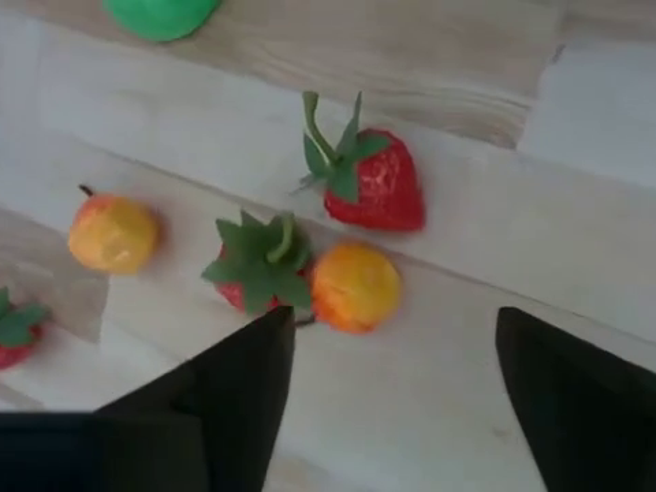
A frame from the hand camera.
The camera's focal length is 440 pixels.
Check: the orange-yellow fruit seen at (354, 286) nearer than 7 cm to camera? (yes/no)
no
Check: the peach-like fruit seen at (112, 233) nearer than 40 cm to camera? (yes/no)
yes
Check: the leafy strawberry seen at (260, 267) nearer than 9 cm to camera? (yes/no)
no
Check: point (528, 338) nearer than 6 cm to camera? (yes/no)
no
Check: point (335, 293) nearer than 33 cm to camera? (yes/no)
yes
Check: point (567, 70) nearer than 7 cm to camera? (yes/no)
no
